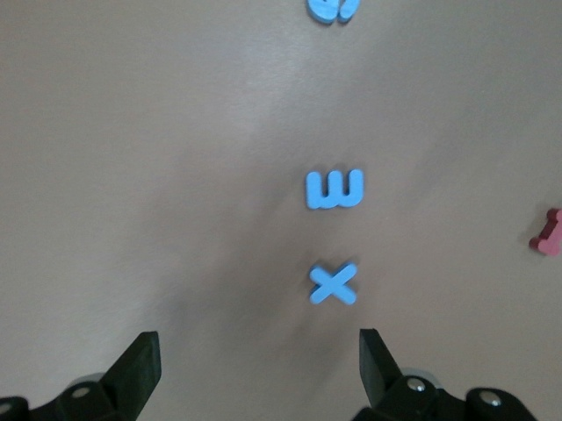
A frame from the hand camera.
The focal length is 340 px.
Identify whether the blue W-shaped letter @ <336, 197> is left or right of the gripper in the image.
Right.

am i left of the blue X-shaped letter @ <330, 284>
Yes or no?
Yes.

remaining end effector advance to the blue X-shaped letter @ <330, 284> in millimetres?
68 mm.

in gripper-cam coordinates, is the blue W-shaped letter @ <336, 197> an up move or a down move?
Up.

